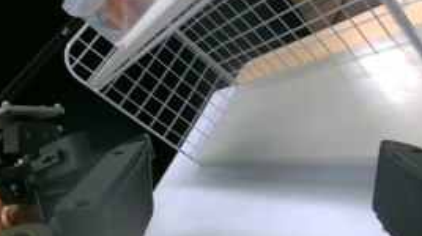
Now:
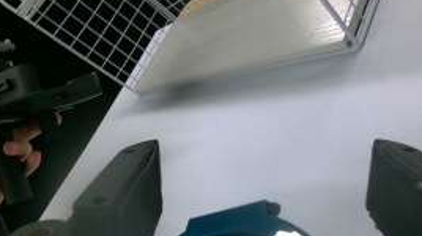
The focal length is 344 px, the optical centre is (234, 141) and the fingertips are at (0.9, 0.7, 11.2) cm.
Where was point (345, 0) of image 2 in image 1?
out of view
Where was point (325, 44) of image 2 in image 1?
out of view
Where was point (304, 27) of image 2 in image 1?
[415, 124]
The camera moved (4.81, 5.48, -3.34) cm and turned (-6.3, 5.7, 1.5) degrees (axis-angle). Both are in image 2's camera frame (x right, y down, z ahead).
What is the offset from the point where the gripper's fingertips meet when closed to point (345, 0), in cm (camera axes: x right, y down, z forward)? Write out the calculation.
Same point in image 1: out of view, so can't triangulate
Depth by eye ≈ 27.7 cm
Right of the camera ≈ 9.1 cm
Down from the camera ≈ -11.4 cm
Offset = (right, down, depth) - fingertips = (9.1, -11.4, 27.7) - (0.9, 0.7, 11.2) = (8.2, -12.1, 16.5) cm
Between the fingers? no
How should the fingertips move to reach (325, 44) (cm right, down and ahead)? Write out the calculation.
Same point in image 1: out of view, so can't triangulate
Depth by eye ≈ 26.6 cm
Right of the camera = (x - centre x) * depth / focal length = (325 - 234) * 26.6 / 344 = 7.0 cm
Down from the camera = (y - centre y) * depth / focal length = (44 - 141) * 26.6 / 344 = -7.5 cm
Offset = (right, down, depth) - fingertips = (7.0, -7.5, 26.6) - (0.9, 0.7, 11.2) = (6.1, -8.2, 15.4) cm
Between the fingers? no
